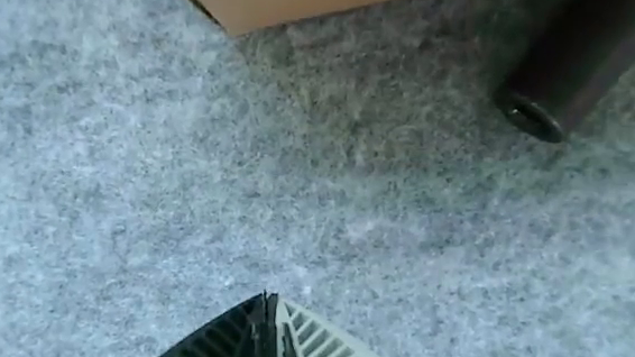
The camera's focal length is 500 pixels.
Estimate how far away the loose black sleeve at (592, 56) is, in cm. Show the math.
Real size ≈ 1.8 cm
Endpoints: (552, 20), (617, 79)
Size in the image = √((617 − 552)² + (79 − 20)²) = 88 px
Distance from the camera = focal length × real size / size in the image = 500 × 1.8 / 88 = 10.2 cm
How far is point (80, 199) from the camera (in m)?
0.128
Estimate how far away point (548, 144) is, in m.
0.117
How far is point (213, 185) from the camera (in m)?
0.125
